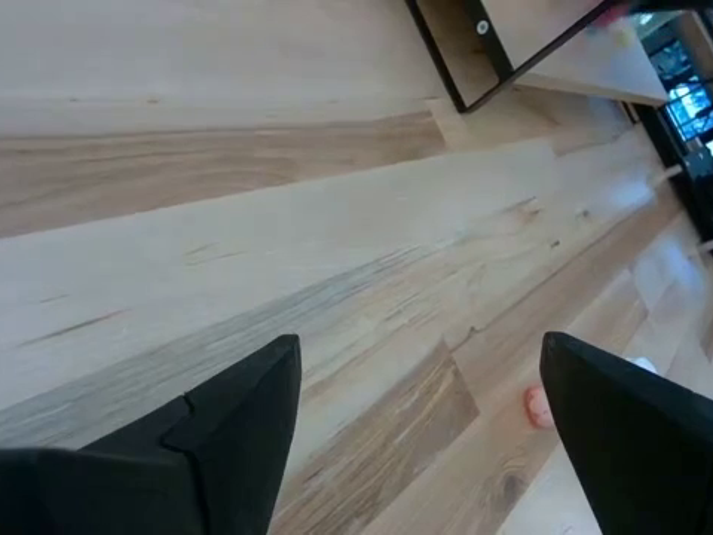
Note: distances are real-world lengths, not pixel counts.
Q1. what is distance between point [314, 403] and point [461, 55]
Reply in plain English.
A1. As the crow flies, point [314, 403] to point [461, 55] is 280 millimetres.

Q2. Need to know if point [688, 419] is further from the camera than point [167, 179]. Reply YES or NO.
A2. NO

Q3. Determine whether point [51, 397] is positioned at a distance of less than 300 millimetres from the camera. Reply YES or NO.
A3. YES

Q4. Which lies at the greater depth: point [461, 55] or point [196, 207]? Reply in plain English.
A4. Between point [461, 55] and point [196, 207], the more distant from the lens is point [461, 55].

